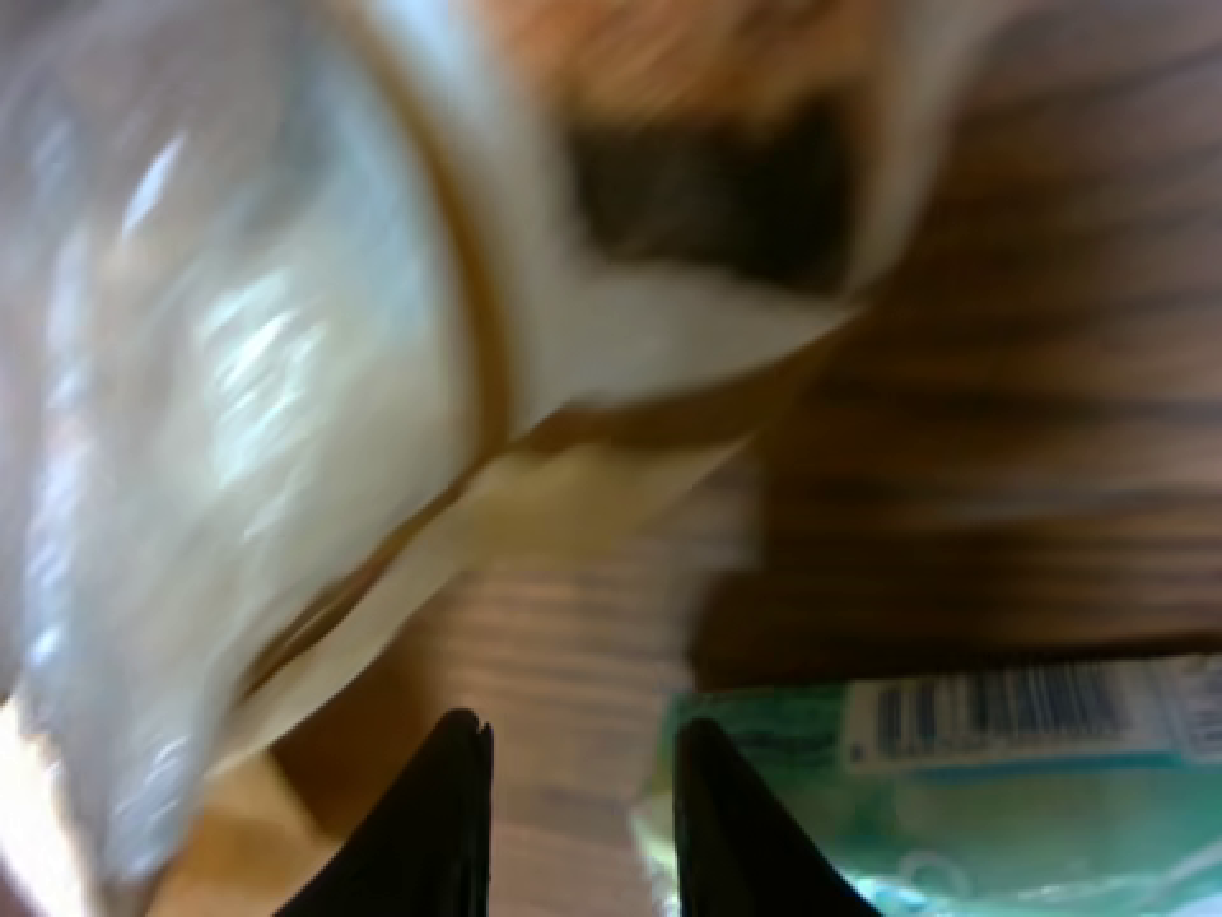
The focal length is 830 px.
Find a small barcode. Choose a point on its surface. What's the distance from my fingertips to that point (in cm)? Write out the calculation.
Where the fingertips would meet: pixel (602, 758), depth: about 9.5 cm
Small barcode: pixel (1022, 709), depth: about 9.7 cm
Ahead = object depth - fingertip depth = 9.7 - 9.5 = 0.2 cm
Right of the fingertips: about 5.0 cm
Down from the fingertips: about -0.5 cm
Total distance = sqrt(ahead^2 + right^2 + down^2) = sqrt(0.2^2 + 5.0^2 + (-0.5)^2) = 5.0 cm
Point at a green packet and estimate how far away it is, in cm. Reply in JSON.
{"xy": [1146, 788], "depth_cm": 8.3}
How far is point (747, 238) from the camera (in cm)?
10.0
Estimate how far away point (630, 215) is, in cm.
10.4
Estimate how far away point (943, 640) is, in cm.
10.8
